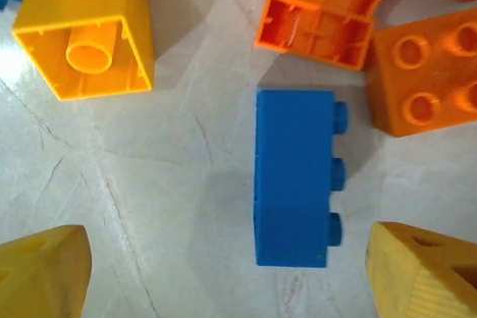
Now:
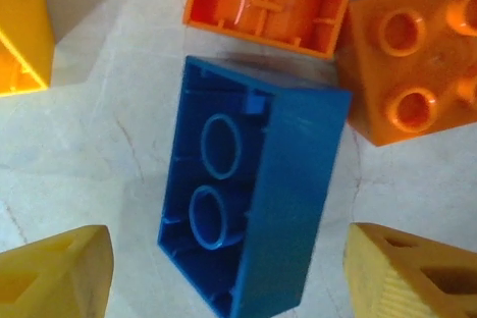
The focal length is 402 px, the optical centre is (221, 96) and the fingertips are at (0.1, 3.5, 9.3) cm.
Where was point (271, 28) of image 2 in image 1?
[317, 48]
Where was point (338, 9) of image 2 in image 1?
[365, 36]
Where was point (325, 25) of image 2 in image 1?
[356, 47]
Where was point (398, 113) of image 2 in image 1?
[410, 111]
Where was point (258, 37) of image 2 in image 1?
[308, 54]
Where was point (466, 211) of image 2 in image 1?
[471, 201]
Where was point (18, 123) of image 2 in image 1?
[123, 117]
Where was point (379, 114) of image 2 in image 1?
[396, 111]
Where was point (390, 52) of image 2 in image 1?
[403, 66]
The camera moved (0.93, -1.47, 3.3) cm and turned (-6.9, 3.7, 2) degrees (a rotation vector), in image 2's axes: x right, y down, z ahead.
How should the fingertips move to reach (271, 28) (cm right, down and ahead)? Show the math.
In image 1: (317, 48)
Lens distortion: small
Without the rotation = (317, 48) rotated by (6.9, -3.7, -2) degrees = (289, -4)
Disparity in y = -4 - 28 = -32 px
Pixels from centre = -4 - 96 = -100 px
Depth = (focal length * move down - pixels from centre * move ahead) / disparity = (402 * (-1.47) - (-100) * 3.3) / (-32) = (-590.94 - (-330)) / (-32) = -260.94 / (-32) = 8.2 cm
Right of the camera = (x - centre x) * depth / focal length = (271 - 221) * 8.2 / 402 = 1.0 cm
Down from the camera = (y - centre y) * depth / focal length = (28 - 96) * 8.2 / 402 = -1.4 cm
Offset = (right, down, depth) - fingertips = (1.0, -1.4, 8.2) - (0.1, 3.5, 9.3) = (0.9, -4.9, -1.1) cm
Between the fingers? no
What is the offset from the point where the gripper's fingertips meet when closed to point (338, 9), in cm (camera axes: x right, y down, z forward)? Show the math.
In image 1: (365, 36)
Lens distortion: small
Without the rotation = (365, 36) rotated by (6.9, -3.7, -2) degrees = (337, -17)
Disparity in y = -17 - 9 = -26 px
Pixels from centre = -17 - 96 = -113 px
Depth = (focal length * move down - pixels from centre * move ahead) / disparity = (402 * (-1.47) - (-113) * 3.3) / (-26) = (-590.94 - (-372.9)) / (-26) = -218.04 / (-26) = 8.4 cm
Right of the camera = (x - centre x) * depth / focal length = (338 - 221) * 8.4 / 402 = 2.4 cm
Down from the camera = (y - centre y) * depth / focal length = (9 - 96) * 8.4 / 402 = -1.8 cm
Offset = (right, down, depth) - fingertips = (2.4, -1.8, 8.4) - (0.1, 3.5, 9.3) = (2.3, -5.3, -0.9) cm
Between the fingers? no
